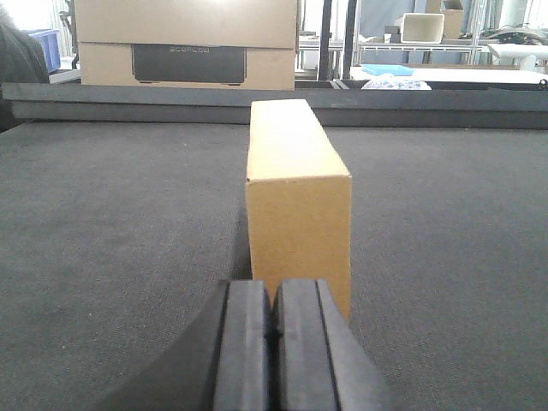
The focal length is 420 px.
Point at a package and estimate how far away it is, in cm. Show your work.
Position in the image: (295, 200)
Endpoints: (246, 209), (350, 210)
Apparent size = sqrt((350 - 246)^2 + (210 - 209)^2) = 104 px
Physical size ≈ 5.6 cm
Distance = focal length * physical size / apparent size = 420 * 5.6 / 104 = 22.6 cm
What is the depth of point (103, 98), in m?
0.92
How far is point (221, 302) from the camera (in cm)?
10.4
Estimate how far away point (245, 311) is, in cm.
9.9
